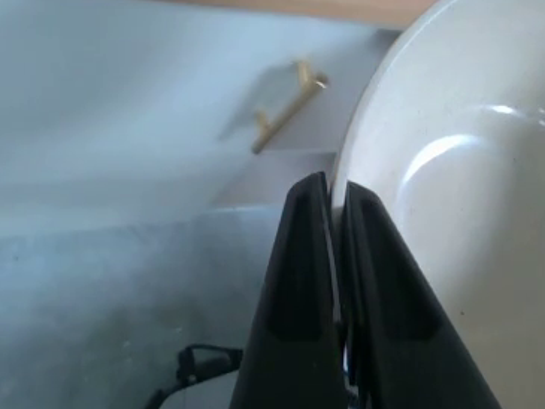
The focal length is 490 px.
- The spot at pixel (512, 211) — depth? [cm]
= 17.4
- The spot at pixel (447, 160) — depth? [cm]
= 17.1
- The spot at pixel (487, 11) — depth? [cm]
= 13.2
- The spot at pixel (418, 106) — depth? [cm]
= 15.4
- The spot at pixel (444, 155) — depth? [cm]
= 17.0
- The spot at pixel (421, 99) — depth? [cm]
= 15.2
